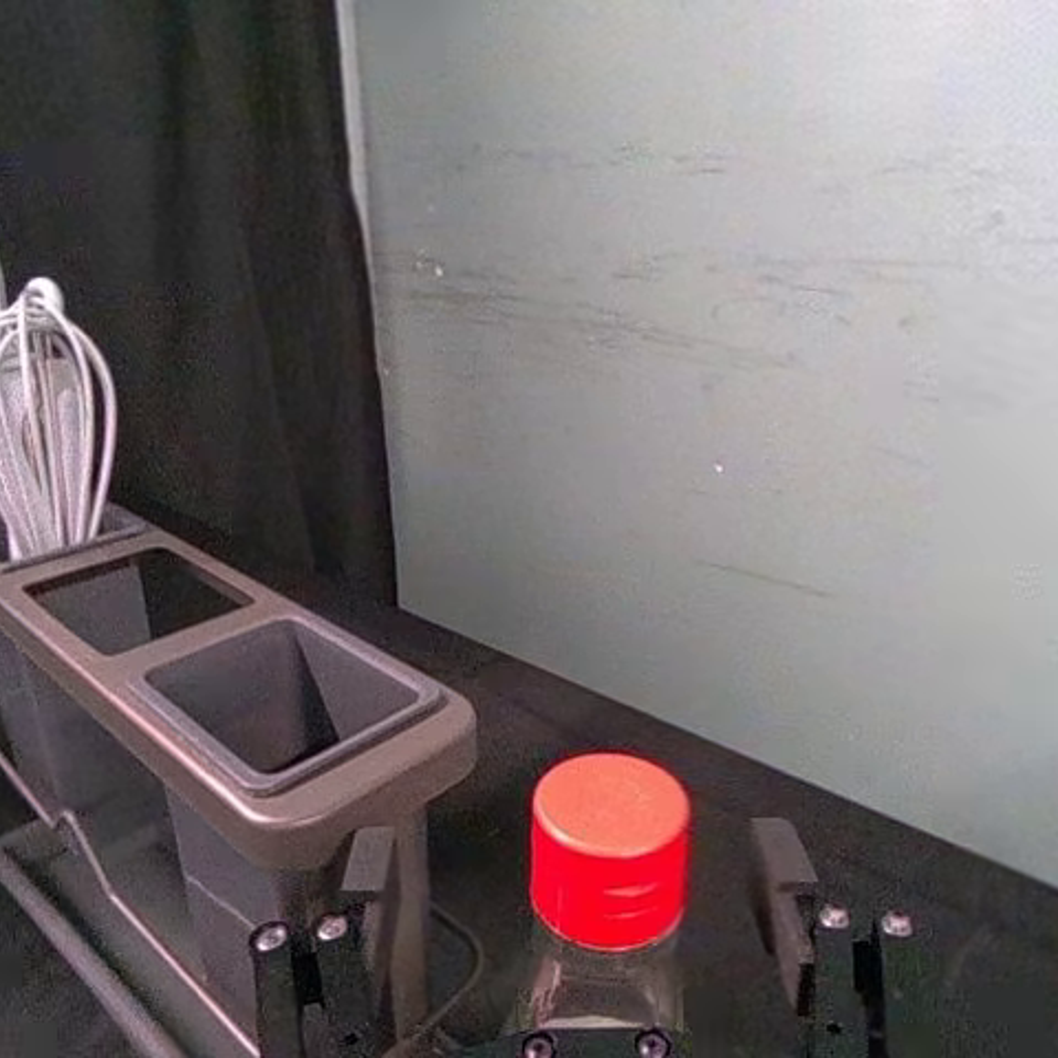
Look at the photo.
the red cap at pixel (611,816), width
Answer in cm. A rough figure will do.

About 3 centimeters, judging by the image.

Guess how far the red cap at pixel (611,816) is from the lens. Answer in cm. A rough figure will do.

It's 16 centimeters away.

